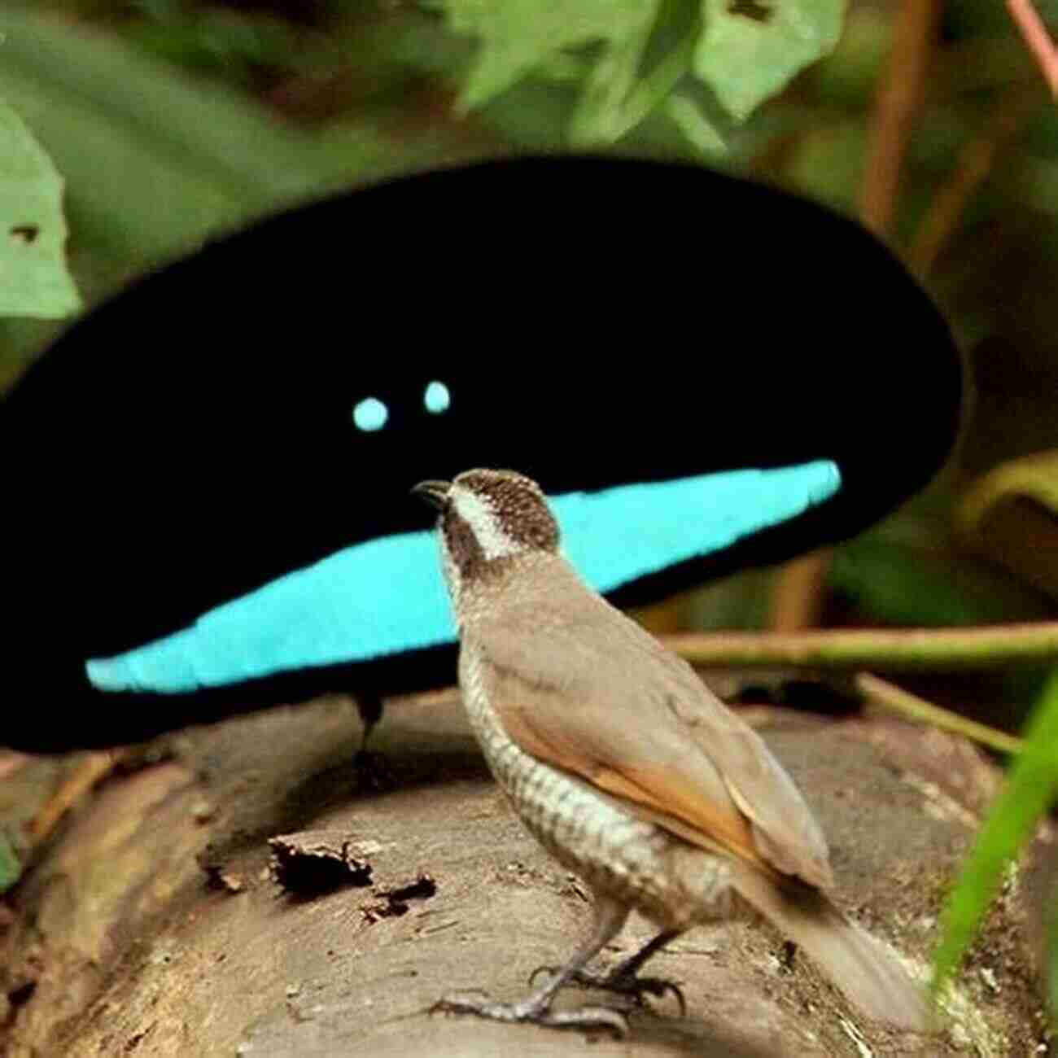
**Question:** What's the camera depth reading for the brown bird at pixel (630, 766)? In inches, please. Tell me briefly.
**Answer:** Along the camera's viewing axis, the brown bird at pixel (630, 766) is 42.3 inches out.

